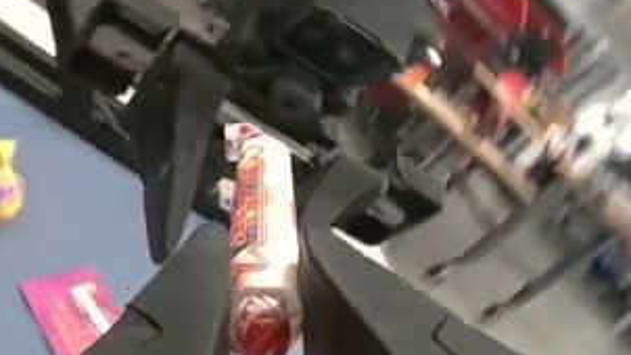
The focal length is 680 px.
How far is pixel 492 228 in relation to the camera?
159.52 inches

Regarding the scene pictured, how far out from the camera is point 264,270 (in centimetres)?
10.6

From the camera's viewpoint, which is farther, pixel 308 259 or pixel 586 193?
pixel 586 193

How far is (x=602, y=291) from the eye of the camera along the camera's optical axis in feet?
17.154

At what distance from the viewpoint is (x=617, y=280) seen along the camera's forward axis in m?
5.015

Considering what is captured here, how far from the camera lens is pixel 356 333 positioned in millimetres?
77

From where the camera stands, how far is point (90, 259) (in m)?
0.494

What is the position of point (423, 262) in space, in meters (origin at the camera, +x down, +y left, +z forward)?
(0.476, -0.591, 4.055)

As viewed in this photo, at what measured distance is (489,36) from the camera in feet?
15.015

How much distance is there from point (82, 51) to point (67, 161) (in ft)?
0.957

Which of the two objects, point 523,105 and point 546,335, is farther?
point 546,335

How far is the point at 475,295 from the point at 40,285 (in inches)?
157.85

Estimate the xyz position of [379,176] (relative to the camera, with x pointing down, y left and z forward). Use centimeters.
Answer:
(-0.1, -2.7, 30.7)

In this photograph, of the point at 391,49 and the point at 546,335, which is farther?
the point at 546,335

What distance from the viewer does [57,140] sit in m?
0.561

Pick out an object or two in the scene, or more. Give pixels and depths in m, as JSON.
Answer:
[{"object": "pink-white stick", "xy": [251, 226], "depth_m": 0.117}]

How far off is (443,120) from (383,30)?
3333 millimetres

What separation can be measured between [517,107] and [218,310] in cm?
419.5
